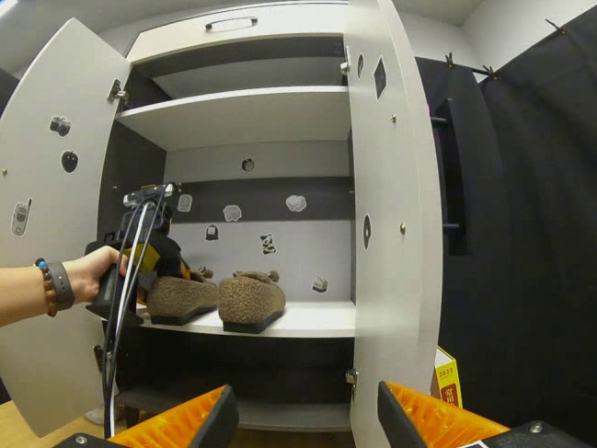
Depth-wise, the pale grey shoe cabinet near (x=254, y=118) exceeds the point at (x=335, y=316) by 82 millimetres.
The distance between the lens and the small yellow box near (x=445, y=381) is 349 millimetres.
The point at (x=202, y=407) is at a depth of 110 millimetres.
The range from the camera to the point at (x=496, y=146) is 828 millimetres.
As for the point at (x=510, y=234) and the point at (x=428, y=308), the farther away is the point at (x=510, y=234).
